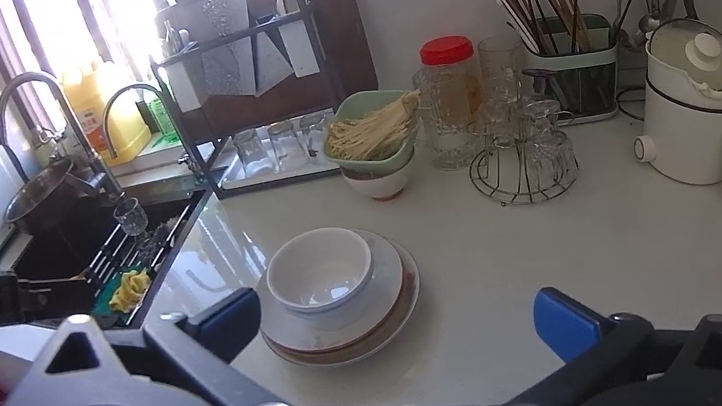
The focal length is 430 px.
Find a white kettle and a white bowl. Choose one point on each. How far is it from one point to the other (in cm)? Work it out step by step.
White kettle: at (699, 139), depth ≈ 47.3 cm
White bowl: at (319, 269), depth ≈ 51.1 cm
Offset across the image ≈ 53.6 cm
Depth offset = 51.1 − 47.3 = 3.8 cm
Total distance = √(offset across the image² + depth offset²) = √(53.6² + 3.8²) = 53.7 cm
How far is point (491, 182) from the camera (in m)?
0.636
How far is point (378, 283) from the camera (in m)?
0.462
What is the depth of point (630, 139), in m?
0.642
